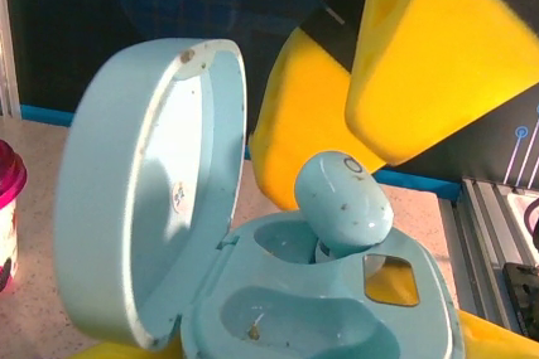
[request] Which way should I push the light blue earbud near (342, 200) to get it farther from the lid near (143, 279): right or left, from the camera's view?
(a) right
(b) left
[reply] a
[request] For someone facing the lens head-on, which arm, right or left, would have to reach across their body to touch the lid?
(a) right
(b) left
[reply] b
